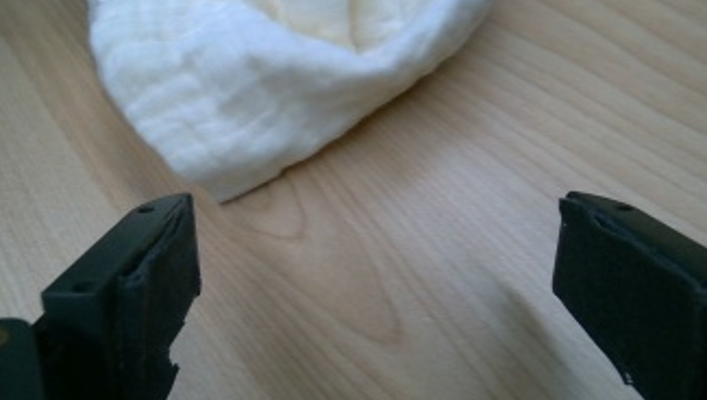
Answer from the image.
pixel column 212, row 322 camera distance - 11.7 cm
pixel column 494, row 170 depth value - 13.1 cm
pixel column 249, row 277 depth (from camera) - 12.2 cm
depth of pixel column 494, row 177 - 13.0 cm
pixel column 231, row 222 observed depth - 13.0 cm
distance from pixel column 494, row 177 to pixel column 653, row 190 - 4.0 cm
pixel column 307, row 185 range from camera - 13.4 cm
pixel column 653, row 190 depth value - 12.5 cm
